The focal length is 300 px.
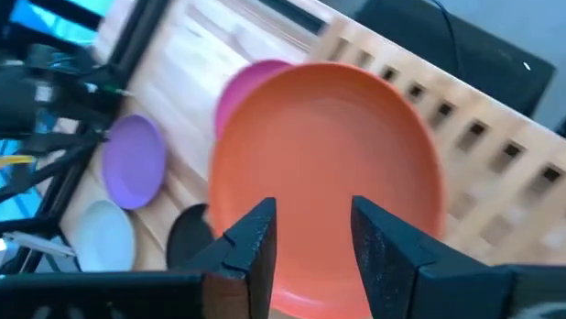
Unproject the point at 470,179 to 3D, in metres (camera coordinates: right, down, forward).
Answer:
(0.140, 0.015, 0.219)

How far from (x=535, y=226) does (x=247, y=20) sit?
0.498 m

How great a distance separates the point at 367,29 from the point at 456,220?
17.5 centimetres

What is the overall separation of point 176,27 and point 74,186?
0.472m

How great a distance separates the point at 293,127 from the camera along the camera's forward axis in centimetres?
24.7

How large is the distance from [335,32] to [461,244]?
0.677ft

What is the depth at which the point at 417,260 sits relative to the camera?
6.2 centimetres

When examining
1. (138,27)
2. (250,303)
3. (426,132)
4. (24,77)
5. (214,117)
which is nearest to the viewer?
(250,303)

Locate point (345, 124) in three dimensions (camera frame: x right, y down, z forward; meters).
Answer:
(0.048, -0.027, 0.226)

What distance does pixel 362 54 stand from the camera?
0.261 metres

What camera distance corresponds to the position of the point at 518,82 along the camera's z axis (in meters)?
0.637

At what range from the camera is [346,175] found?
23.0 cm

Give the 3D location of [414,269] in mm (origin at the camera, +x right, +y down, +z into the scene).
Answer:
(28, 23, 62)

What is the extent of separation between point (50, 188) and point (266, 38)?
2.266ft

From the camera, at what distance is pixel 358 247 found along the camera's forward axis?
0.306ft

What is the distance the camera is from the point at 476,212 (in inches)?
8.50

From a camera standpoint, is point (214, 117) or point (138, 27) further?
point (138, 27)

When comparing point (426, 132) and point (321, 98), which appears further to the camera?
point (321, 98)

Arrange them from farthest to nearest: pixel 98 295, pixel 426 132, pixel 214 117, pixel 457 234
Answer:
pixel 214 117 → pixel 457 234 → pixel 426 132 → pixel 98 295

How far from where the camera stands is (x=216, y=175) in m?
0.279

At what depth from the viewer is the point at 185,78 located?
590 mm

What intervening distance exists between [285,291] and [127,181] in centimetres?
53.5

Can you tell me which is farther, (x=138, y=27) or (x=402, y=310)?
(x=138, y=27)
